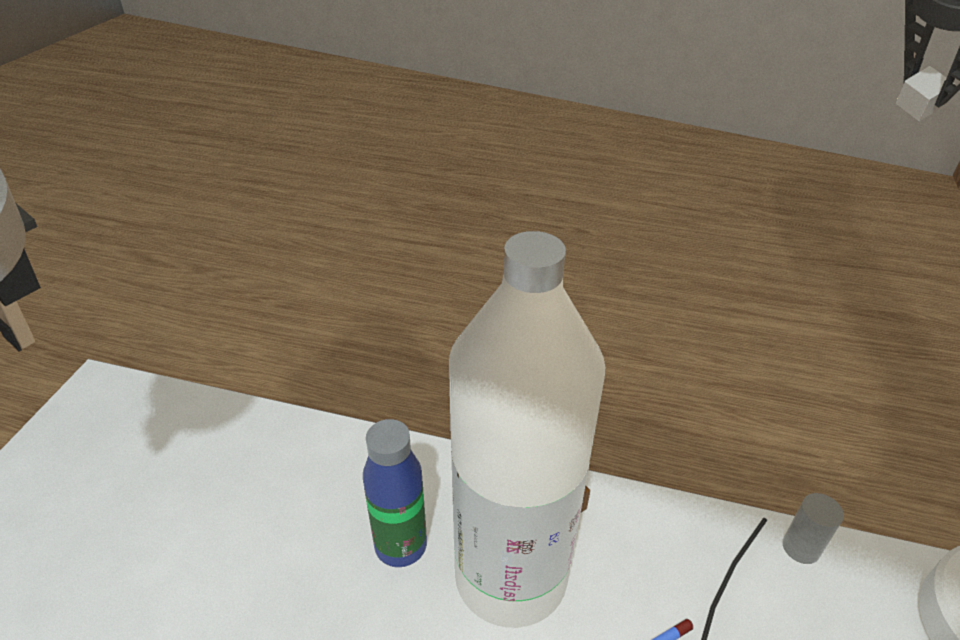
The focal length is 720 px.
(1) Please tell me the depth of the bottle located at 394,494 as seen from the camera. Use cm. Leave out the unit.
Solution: 49.9
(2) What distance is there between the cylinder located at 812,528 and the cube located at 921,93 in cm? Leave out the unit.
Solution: 47.8
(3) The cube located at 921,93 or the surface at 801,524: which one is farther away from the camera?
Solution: cube located at 921,93
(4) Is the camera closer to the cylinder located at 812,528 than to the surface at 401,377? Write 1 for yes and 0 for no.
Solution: 1
